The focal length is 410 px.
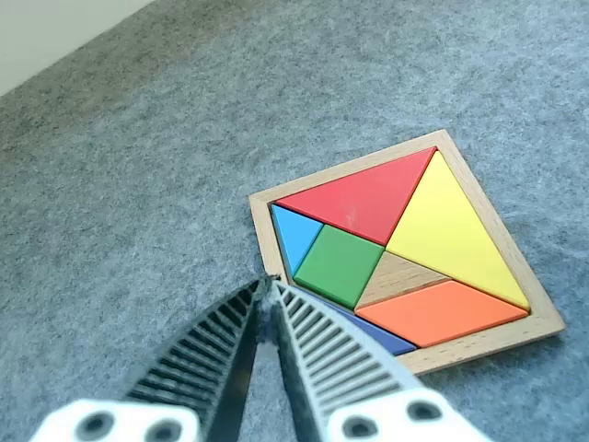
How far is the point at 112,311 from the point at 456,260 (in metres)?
0.188

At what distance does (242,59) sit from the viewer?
0.323 meters

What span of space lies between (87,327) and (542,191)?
0.845ft

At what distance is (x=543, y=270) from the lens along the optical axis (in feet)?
0.649

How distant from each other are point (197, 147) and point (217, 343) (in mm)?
212

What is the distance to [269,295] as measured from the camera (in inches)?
4.75

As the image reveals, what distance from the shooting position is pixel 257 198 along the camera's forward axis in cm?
24.5

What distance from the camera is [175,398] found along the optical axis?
0.267ft

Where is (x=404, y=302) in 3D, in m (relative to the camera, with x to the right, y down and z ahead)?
(0.052, 0.037, 0.194)

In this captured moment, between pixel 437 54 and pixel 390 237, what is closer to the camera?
pixel 390 237

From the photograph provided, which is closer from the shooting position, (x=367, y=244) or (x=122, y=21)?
(x=367, y=244)

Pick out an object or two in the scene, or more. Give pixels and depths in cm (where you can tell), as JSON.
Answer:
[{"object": "small bare-wood triangle", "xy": [400, 277], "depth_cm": 20.1}, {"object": "square wooden tray", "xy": [349, 168], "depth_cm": 24.0}, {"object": "light blue triangle", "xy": [296, 238], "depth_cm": 22.5}, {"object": "orange parallelogram", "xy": [437, 312], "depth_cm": 18.9}, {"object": "green square", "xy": [340, 265], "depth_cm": 21.0}, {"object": "dark blue triangle", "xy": [379, 336]}]

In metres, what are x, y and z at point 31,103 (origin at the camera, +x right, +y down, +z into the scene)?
(-0.224, -0.102, 0.358)

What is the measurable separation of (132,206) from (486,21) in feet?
0.886

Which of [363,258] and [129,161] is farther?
[129,161]

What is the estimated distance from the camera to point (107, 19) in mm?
385

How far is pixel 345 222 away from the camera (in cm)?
22.2

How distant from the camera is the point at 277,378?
200 millimetres
